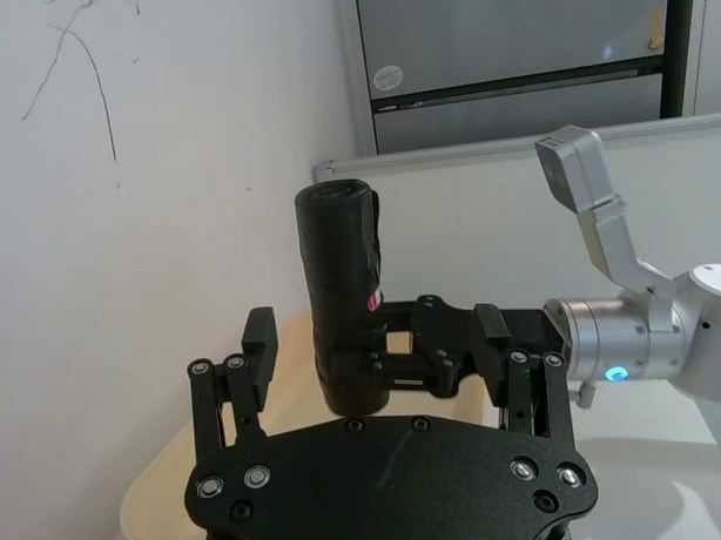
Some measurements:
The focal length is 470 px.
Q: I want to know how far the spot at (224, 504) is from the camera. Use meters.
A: Roughly 0.095 m.
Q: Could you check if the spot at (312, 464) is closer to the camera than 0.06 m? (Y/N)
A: N
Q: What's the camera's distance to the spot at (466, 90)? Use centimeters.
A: 107.1 cm, roughly.
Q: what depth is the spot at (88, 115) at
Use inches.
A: The camera is 16.0 in from the spot at (88, 115).
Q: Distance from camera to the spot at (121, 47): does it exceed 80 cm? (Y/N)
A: N
